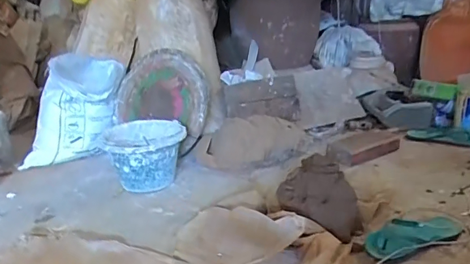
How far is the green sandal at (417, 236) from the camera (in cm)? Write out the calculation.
Edges: (365, 251), (453, 219)
Physical size ≈ 21.1 cm
Apparent size = √((453 − 365)² + (251 − 219)²) = 94 px
Focal length ≈ 420 px
Distance from the camera = focal length × physical size / apparent size = 420 × 21.1 / 94 = 94.3 cm
